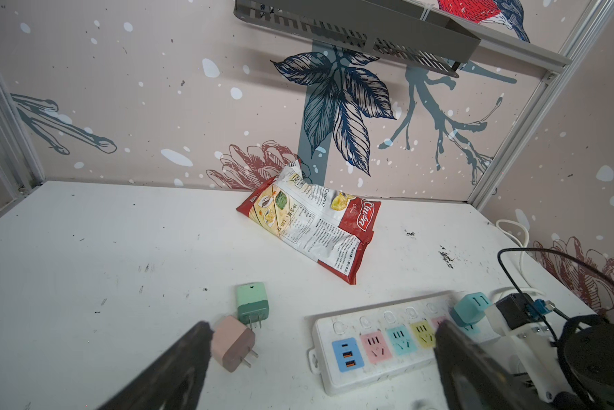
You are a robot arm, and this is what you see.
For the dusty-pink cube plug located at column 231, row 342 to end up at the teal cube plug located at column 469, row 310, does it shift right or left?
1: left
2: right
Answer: 2: right
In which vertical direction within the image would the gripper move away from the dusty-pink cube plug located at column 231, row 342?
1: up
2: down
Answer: 1: up
